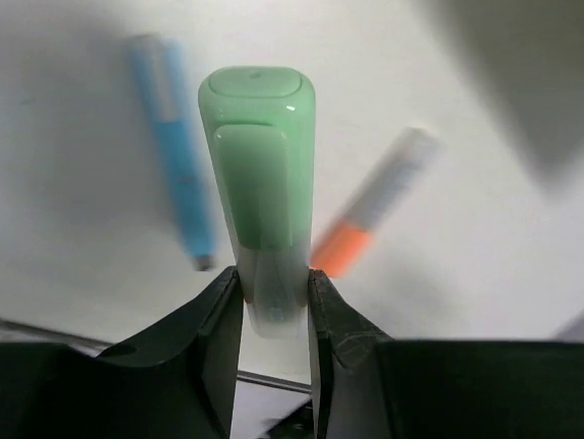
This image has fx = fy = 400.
The camera depth at the mint green pen at pixel <257, 178> is 9.5 centimetres.
The point at <416, 50> and the mint green pen at pixel <257, 178> are 17.2 centimetres apart.
The point at <125, 136> is at a depth of 19.3 centimetres.
The camera depth at the point at <523, 101> is 27.7 centimetres.
